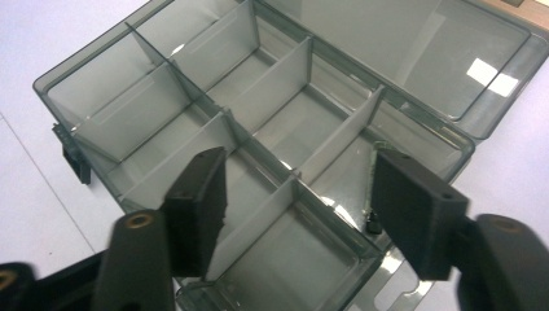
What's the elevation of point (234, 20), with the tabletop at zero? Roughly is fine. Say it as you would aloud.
Three centimetres
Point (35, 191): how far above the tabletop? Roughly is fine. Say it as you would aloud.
Zero centimetres
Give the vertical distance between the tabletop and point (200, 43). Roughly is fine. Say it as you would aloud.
Four centimetres
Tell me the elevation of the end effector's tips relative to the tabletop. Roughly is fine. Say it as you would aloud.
Five centimetres
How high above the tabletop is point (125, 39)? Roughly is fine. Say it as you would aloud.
Three centimetres
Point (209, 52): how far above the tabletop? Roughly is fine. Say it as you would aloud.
Three centimetres
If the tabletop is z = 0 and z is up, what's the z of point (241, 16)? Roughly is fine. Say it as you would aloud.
Three centimetres
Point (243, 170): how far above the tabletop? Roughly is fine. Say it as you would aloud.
Zero centimetres
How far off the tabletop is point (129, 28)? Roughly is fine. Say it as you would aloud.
Four centimetres
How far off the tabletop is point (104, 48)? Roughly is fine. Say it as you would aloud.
Four centimetres
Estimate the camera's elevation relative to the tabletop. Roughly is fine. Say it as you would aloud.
Sixteen centimetres
